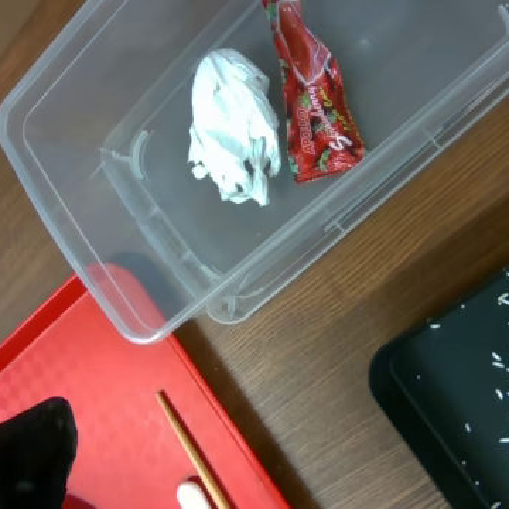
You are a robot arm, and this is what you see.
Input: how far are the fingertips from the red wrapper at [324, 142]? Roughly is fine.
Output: 0.24 metres
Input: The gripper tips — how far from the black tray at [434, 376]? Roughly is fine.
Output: 0.24 metres
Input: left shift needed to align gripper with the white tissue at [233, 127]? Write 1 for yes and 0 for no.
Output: 1
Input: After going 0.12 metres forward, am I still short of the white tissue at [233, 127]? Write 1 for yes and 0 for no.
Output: 1
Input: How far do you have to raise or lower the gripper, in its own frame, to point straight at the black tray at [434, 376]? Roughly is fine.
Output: down 0.13 metres
